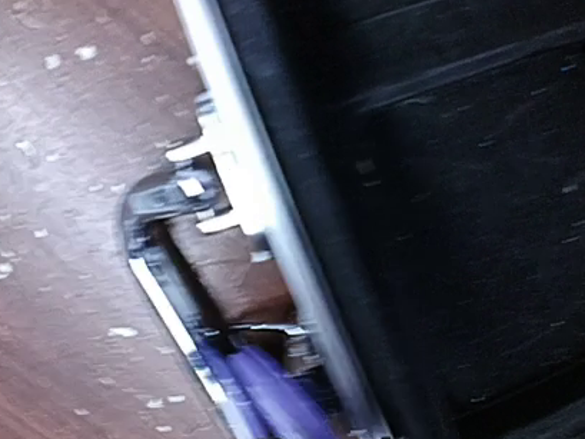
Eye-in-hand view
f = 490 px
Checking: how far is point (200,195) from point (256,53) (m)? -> Around 0.030 m.
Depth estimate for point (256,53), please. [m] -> Around 0.078 m.
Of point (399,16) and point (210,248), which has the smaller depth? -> Point (399,16).
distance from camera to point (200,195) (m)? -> Around 0.092 m.
